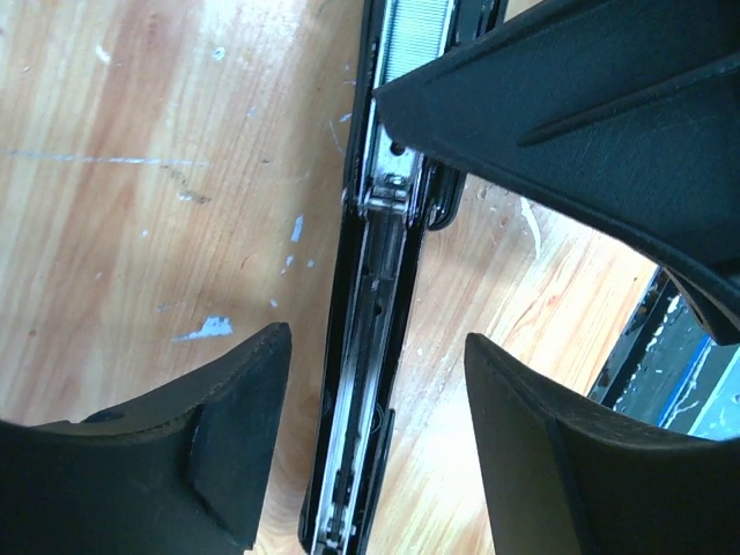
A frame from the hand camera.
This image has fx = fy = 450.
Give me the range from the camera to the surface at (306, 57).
130 mm
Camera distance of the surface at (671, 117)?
87 mm
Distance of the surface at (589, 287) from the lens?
233 mm
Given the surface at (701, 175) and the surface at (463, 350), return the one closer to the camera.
The surface at (701, 175)
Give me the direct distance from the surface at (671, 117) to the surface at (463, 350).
135 mm
